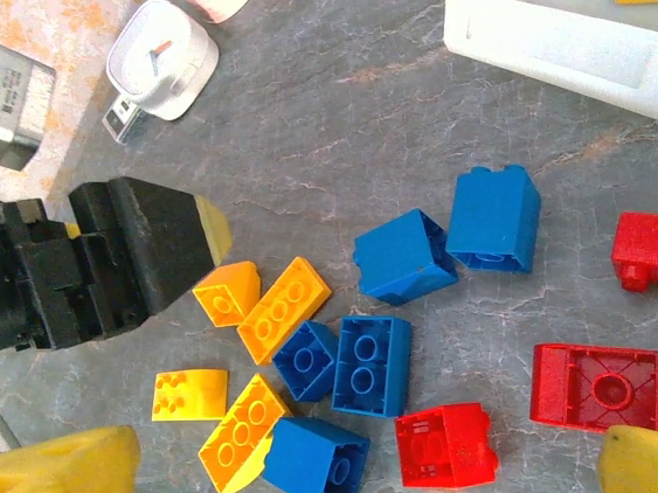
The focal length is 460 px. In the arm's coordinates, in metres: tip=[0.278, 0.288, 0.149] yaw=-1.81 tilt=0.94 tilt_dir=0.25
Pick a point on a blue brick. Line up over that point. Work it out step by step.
Blue brick: at (497, 203)
Spot straight below the gripper: (534, 440)
Gap right in the image ≈ 0.005 m, ignoring height (the point only appears left of the landing spot because of the viewpoint)
Gap up in the image ≈ 0.099 m
Image right, in the arm's axes = (cos(yaw), sin(yaw)) = (cos(-1.81), sin(-1.81)) = (-0.237, -0.972)
Image up, in the arm's axes = (-sin(yaw), cos(yaw)) = (0.972, -0.237)
Move = gap right × image right + gap up × image up = 0.005 × (-0.237, -0.972) + 0.099 × (0.972, -0.237) = (0.095, -0.028) m
Goal = tip + move = (0.278, 0.288) + (0.095, -0.028) = (0.373, 0.260) m
Length of the move = √(0.095² + (-0.028)²) = 0.099 m
Lined up before the move (within 0.02 m)? 0.099 ≥ 0.02, so no
